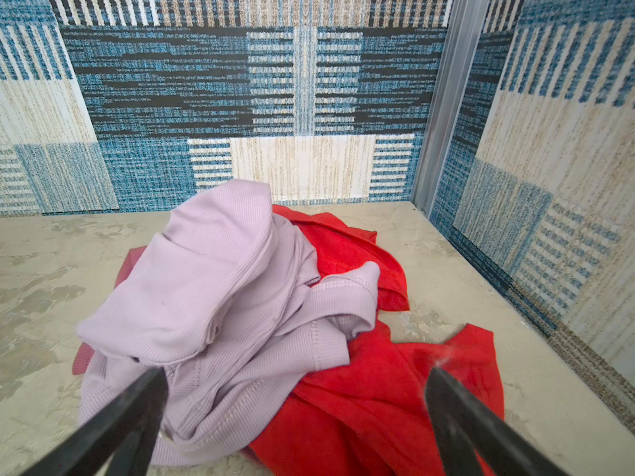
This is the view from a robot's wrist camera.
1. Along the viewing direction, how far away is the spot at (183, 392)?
6.1 inches
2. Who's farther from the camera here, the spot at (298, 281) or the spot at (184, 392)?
the spot at (298, 281)
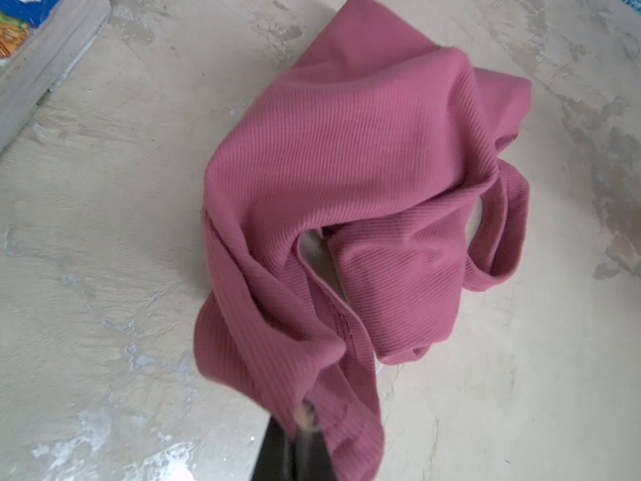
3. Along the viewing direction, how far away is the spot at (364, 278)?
7.1 inches
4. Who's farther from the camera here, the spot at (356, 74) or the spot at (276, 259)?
the spot at (356, 74)
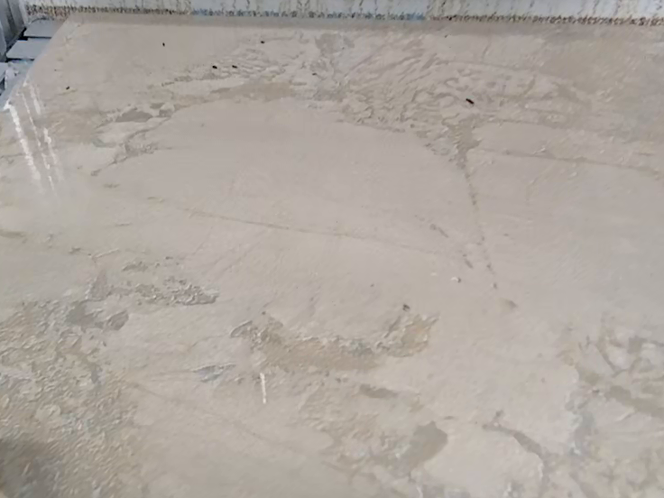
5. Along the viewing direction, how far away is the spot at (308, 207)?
11.1 inches
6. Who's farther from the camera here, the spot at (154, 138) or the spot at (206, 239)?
the spot at (154, 138)
